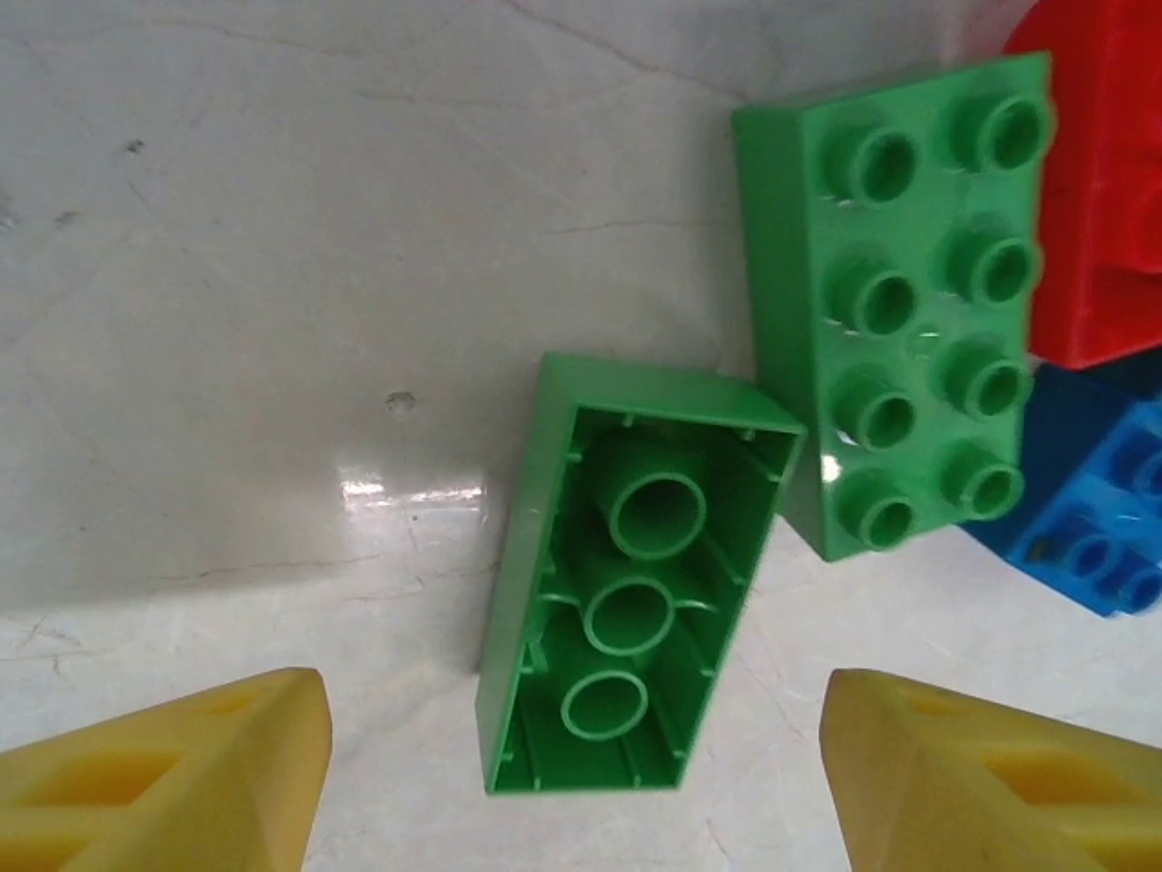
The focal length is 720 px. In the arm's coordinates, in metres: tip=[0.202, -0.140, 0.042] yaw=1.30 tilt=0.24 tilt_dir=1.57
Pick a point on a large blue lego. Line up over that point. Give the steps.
Large blue lego: at (1083, 531)
Spot straight below the gripper: (557, 651)
Gap right in the image ~ 0.084 m
Gap up in the image ~ 0.012 m
Image right, in the arm's axes = (cos(yaw), sin(yaw)) = (cos(1.30), sin(1.30)) = (0.267, 0.964)
Image up, in the arm's axes = (-sin(yaw), cos(yaw)) = (-0.964, 0.267)
Move = gap right * image right + gap up * image up = 0.084 * (0.267, 0.964) + 0.012 * (-0.964, 0.267) = (0.011, 0.084) m
Target = tip + move = (0.202, -0.140) + (0.011, 0.084) = (0.213, -0.056) m
Distance to move = sqrt(0.011**2 + 0.084**2) = 0.085 m
Lined up before the move (within 0.02 m)? 0.085 >= 0.02, so no
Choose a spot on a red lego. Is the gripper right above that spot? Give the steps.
Red lego: at (1099, 295)
Spot straight below the gripper: (557, 651)
Gap right in the image ~ 0.072 m
Gap up in the image ~ 0.050 m
Image right, in the arm's axes = (cos(yaw), sin(yaw)) = (cos(1.30), sin(1.30)) = (0.267, 0.964)
Image up, in the arm's axes = (-sin(yaw), cos(yaw)) = (-0.964, 0.267)
Move = gap right * image right + gap up * image up = 0.072 * (0.267, 0.964) + 0.050 * (-0.964, 0.267) = (-0.029, 0.083) m
Target = tip + move = (0.202, -0.140) + (-0.029, 0.083) = (0.173, -0.057) m
Distance to move = sqrt((-0.029)**2 + 0.083**2) = 0.088 m
Lined up (within 0.02 m)? 0.088 >= 0.02, so no
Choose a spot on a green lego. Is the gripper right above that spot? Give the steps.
Green lego: at (894, 255)
Spot straight below the gripper: (557, 651)
Gap right in the image ~ 0.042 m
Gap up in the image ~ 0.055 m
Image right, in the arm's axes = (cos(yaw), sin(yaw)) = (cos(1.30), sin(1.30)) = (0.267, 0.964)
Image up, in the arm's axes = (-sin(yaw), cos(yaw)) = (-0.964, 0.267)
Move = gap right * image right + gap up * image up = 0.042 * (0.267, 0.964) + 0.055 * (-0.964, 0.267) = (-0.042, 0.055) m
Target = tip + move = (0.202, -0.140) + (-0.042, 0.055) = (0.160, -0.085) m
Distance to move = sqrt((-0.042)**2 + 0.055**2) = 0.069 m
Lined up (within 0.02 m)? 0.069 >= 0.02, so no
